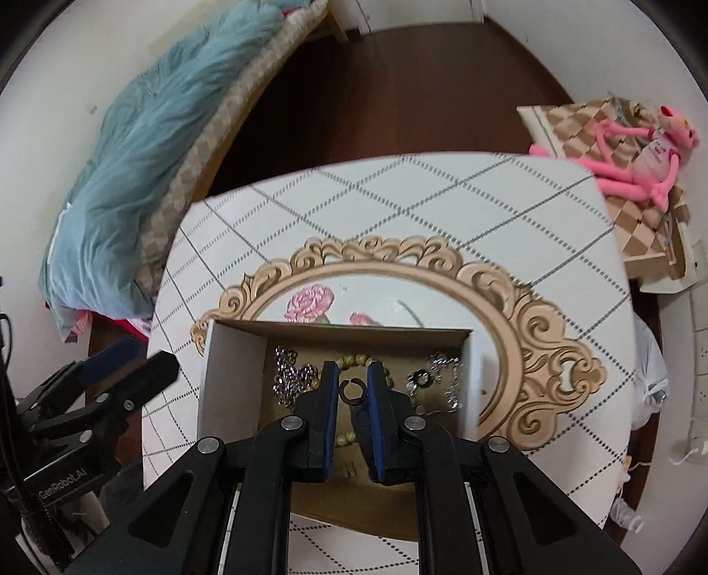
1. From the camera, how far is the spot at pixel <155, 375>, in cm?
Approximately 11 centimeters
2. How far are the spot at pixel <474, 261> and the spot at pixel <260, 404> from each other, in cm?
Approximately 22 centimeters
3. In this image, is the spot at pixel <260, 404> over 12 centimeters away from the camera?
Yes
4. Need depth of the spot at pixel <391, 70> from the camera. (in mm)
Approximately 1015 millimeters
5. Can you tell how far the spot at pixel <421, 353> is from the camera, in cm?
Approximately 20 centimeters
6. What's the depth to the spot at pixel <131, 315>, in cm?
Approximately 37 centimeters
